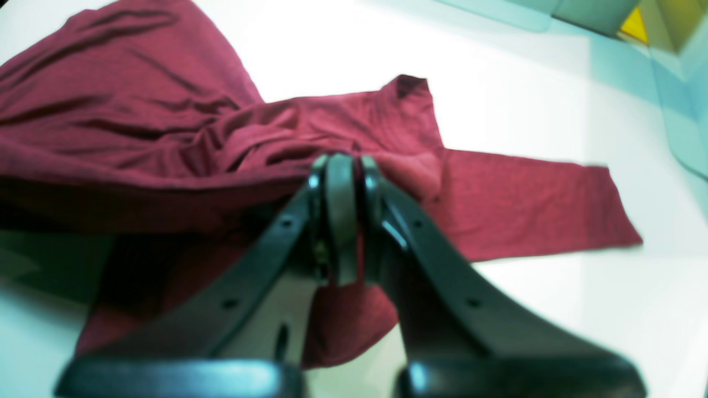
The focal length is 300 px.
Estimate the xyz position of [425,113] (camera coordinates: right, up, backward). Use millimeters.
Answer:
(80, 98, -345)

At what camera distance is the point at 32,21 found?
0.343m

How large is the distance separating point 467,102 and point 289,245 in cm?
36.2

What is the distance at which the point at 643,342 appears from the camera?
260 millimetres

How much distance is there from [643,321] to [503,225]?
0.145 meters

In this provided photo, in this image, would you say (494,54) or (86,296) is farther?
(494,54)

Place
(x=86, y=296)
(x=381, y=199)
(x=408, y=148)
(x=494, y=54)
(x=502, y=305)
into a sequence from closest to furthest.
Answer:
(x=502, y=305), (x=381, y=199), (x=86, y=296), (x=408, y=148), (x=494, y=54)

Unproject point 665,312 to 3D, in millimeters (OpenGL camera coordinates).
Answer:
(288, -105, -276)

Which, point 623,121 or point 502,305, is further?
point 623,121

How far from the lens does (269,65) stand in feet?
1.185

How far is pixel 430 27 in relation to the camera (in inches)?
17.29

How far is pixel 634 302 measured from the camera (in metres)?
0.277

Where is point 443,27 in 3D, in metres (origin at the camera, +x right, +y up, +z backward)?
(0.130, 0.252, -0.444)

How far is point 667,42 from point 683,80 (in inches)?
4.01

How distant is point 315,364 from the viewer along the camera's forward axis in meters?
0.211

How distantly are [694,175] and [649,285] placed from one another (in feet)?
0.628

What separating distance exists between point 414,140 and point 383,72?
117mm

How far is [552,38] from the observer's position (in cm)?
46.5

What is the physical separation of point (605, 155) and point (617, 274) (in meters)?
0.153

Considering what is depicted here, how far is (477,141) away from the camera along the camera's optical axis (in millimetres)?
345

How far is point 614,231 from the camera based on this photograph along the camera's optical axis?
31.3 centimetres

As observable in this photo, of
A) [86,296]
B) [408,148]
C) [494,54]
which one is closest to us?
[86,296]
